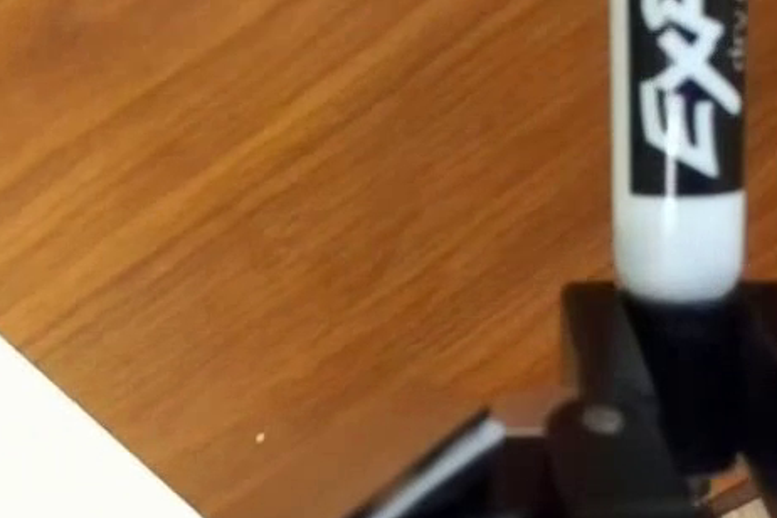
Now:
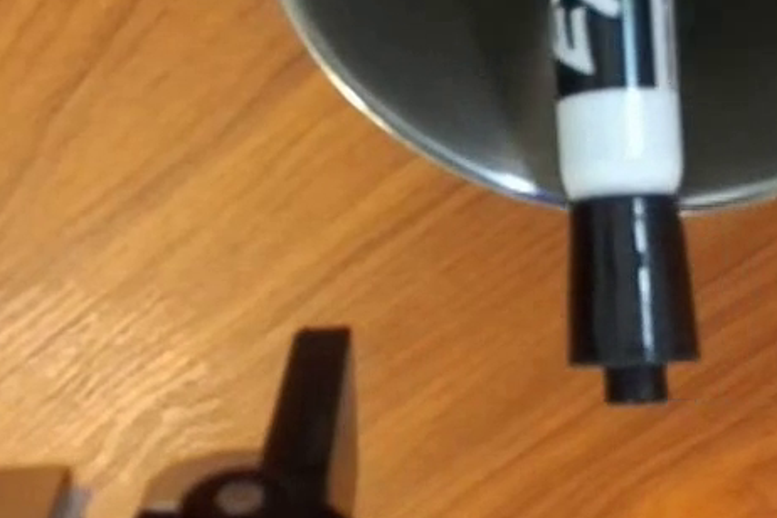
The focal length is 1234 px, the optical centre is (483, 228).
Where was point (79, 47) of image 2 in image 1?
out of view
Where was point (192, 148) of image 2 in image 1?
out of view
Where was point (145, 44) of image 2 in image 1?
out of view
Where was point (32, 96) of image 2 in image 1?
out of view
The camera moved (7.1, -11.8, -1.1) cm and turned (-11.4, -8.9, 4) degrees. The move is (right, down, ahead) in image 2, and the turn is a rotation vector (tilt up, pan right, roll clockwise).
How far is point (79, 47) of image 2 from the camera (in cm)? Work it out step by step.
In image 1: out of view, so can't triangulate
Depth by eye ≈ 25.6 cm
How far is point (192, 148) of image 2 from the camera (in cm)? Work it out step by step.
In image 1: out of view, so can't triangulate
Depth by eye ≈ 26.9 cm
